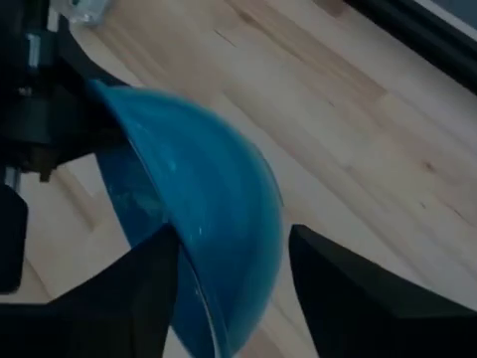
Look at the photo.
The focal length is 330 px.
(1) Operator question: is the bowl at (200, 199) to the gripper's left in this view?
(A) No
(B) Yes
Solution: B
